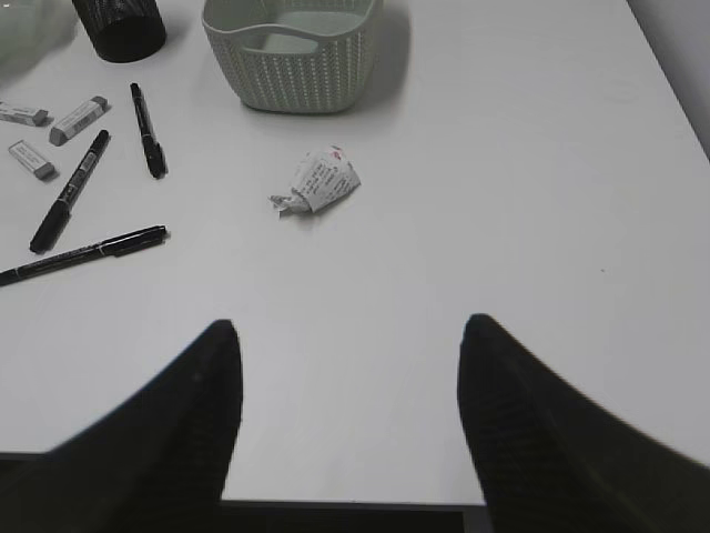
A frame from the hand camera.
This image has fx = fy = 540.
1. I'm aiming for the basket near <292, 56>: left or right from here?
Easy: left.
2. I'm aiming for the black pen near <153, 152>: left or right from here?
Easy: left.
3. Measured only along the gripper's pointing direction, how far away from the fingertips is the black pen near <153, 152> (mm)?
378 mm in the pointing direction.
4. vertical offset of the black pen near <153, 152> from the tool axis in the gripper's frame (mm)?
Move 52 mm down.
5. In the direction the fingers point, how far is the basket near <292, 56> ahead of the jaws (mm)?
Approximately 381 mm.
